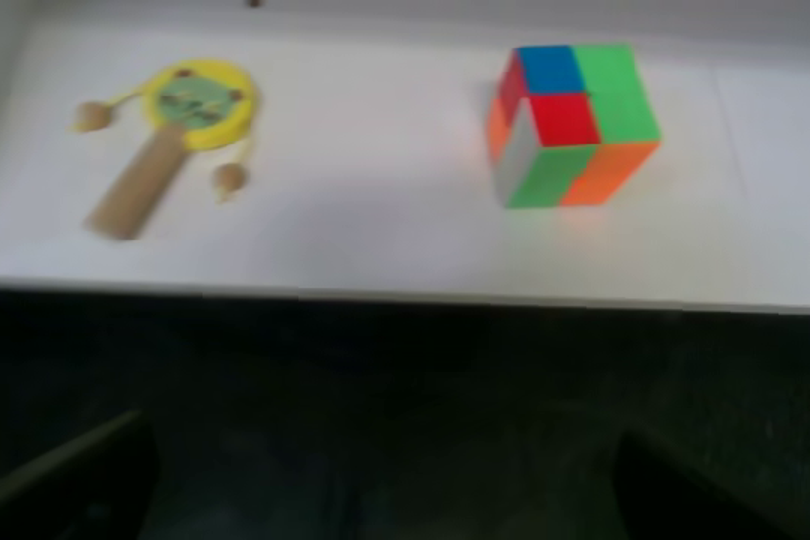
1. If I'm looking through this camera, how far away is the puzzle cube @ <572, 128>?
Maybe 19.3 cm.
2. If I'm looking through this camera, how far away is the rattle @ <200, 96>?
Maybe 23.7 cm.
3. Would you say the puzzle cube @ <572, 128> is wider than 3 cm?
yes
